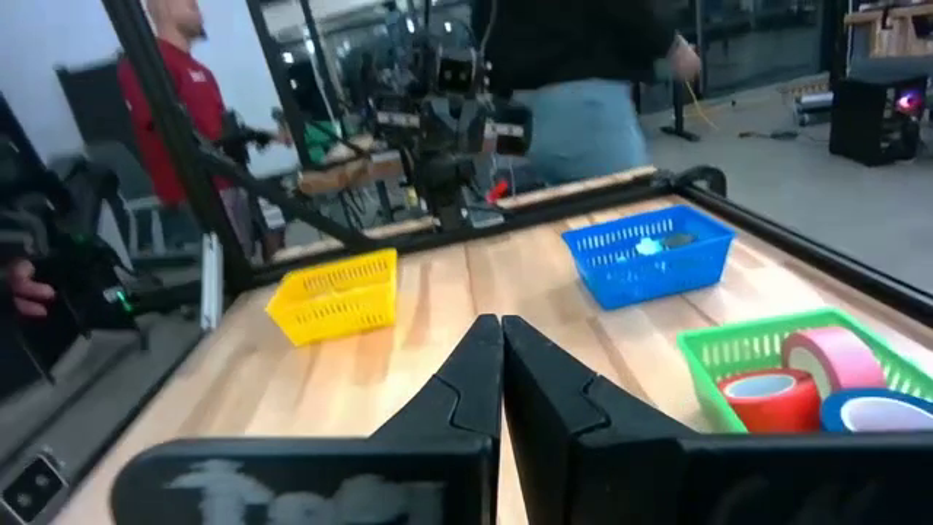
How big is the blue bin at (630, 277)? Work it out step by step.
Physical size ≈ 15.3 cm
Edges: (579, 273), (733, 235)
Size in pixels = √((733 - 579)² + (273 - 235)²) = 159 px
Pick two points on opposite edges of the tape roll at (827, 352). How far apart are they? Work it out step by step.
Physical size ≈ 3.8 cm
Edges: (825, 329), (837, 389)
Size in pixels = √((837 - 825)² + (389 - 329)²) = 61 px
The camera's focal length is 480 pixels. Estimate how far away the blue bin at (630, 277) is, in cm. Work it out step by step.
Distance = focal length × physical size / size in pixels = 480 × 15.3 / 159 = 46.2 cm
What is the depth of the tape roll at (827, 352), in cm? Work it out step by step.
Distance = focal length × physical size / size in pixels = 480 × 3.8 / 61 = 29.9 cm
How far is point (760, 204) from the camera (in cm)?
290.2
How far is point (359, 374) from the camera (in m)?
0.490
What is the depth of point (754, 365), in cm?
33.6
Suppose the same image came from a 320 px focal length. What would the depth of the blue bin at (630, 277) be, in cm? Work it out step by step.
Distance = focal length × physical size / size in pixels = 320 × 15.3 / 159 = 30.8 cm
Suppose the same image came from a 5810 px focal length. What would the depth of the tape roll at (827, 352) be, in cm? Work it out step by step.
Distance = focal length × physical size / size in pixels = 5810 × 3.8 / 61 = 361.9 cm
